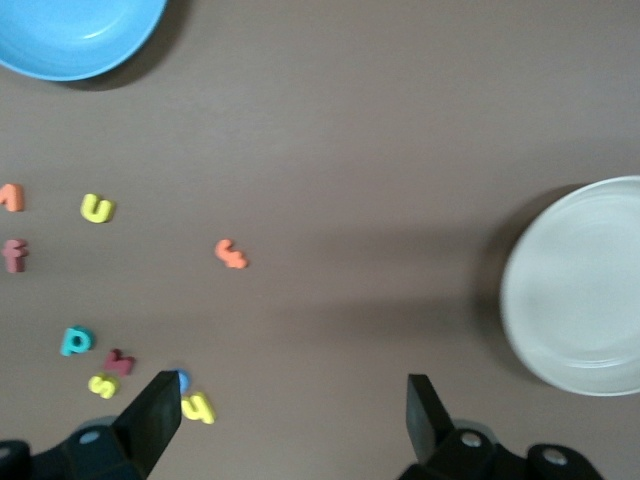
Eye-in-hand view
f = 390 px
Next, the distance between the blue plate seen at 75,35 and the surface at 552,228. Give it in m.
Approx. 0.456 m.
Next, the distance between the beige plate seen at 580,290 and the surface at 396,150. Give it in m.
Approx. 0.213 m.
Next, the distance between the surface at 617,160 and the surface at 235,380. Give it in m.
Approx. 0.411 m.
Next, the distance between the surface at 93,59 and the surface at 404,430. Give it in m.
Approx. 0.456 m.
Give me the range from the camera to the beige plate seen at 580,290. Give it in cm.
Approx. 35.3 cm.
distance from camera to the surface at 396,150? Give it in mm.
Approx. 344 mm.
